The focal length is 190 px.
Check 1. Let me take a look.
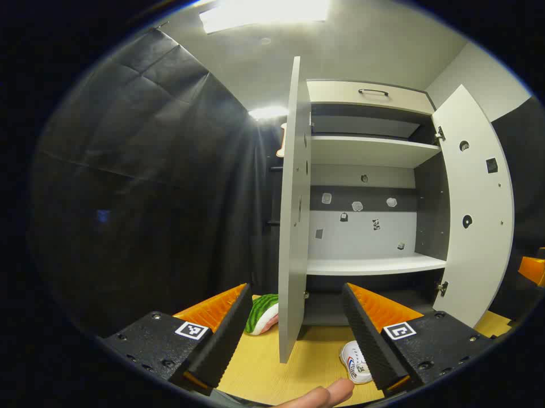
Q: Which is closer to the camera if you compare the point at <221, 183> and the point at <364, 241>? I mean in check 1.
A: The point at <364, 241>
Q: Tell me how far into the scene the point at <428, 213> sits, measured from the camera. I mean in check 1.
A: About 0.532 meters
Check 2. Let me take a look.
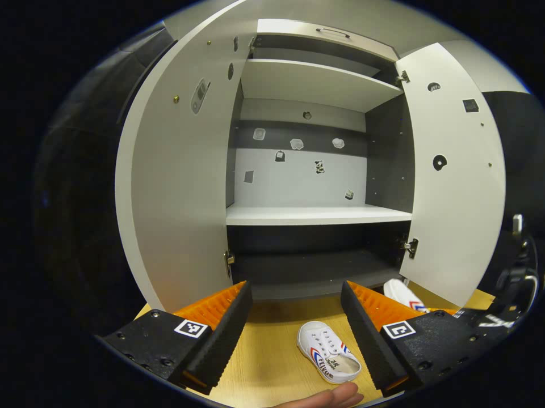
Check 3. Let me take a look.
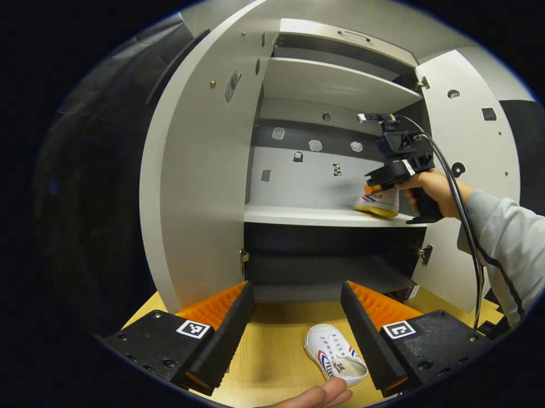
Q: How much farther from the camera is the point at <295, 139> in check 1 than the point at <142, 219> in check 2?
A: 0.179 meters
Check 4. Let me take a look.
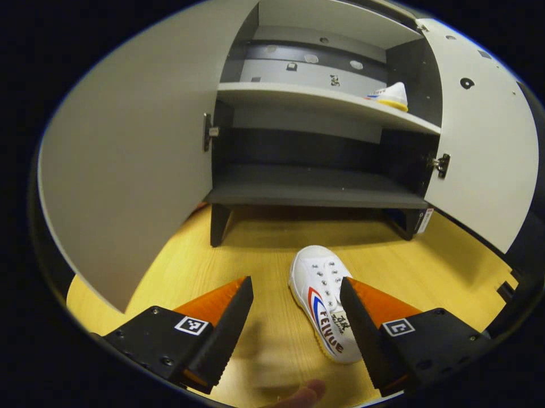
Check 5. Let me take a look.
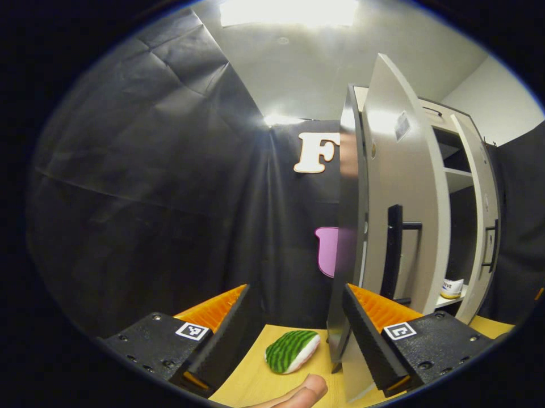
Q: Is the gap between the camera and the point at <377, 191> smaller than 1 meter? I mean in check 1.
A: Yes
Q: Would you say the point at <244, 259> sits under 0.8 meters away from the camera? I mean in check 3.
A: Yes
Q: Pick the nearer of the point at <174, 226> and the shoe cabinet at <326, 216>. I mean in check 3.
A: The point at <174, 226>
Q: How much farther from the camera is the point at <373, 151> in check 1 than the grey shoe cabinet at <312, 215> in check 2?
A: 0.201 meters
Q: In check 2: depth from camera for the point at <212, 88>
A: About 0.179 meters
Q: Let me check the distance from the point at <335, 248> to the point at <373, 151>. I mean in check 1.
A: About 0.501 meters
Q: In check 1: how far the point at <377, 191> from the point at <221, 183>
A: About 0.767 meters
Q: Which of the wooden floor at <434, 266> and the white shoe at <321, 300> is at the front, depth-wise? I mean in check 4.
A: The white shoe
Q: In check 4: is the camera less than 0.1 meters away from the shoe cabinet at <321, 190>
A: No
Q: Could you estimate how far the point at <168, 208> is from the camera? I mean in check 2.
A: About 0.131 meters
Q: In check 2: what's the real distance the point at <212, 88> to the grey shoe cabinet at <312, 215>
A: About 0.331 meters
